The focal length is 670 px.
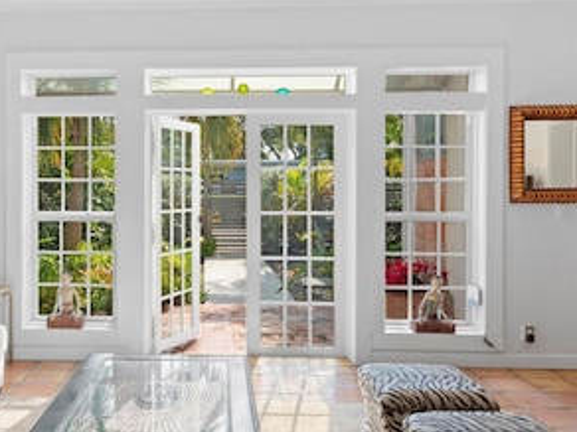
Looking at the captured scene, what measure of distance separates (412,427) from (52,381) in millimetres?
2737

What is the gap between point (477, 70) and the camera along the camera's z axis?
5.19 meters

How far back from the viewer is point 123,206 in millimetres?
4987

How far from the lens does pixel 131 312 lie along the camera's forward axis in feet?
16.4

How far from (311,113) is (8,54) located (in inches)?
92.7

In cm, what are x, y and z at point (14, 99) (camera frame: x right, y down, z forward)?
(-209, -89, 485)

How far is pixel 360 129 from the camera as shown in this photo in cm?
506

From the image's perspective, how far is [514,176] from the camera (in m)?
5.10

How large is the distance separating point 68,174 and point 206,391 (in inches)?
106

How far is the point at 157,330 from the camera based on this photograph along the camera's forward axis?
5155mm

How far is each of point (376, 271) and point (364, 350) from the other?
0.60 m

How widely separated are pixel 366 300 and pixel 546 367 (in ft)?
4.55

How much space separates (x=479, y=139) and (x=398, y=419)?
2875mm

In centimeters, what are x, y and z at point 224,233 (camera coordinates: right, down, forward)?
(-58, 16, 588)

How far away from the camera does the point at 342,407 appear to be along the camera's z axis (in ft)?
13.7

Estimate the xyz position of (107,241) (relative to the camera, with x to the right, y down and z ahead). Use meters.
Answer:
(-1.43, 0.20, 5.12)

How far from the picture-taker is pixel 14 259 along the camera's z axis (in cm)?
488

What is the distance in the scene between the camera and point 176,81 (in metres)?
5.24
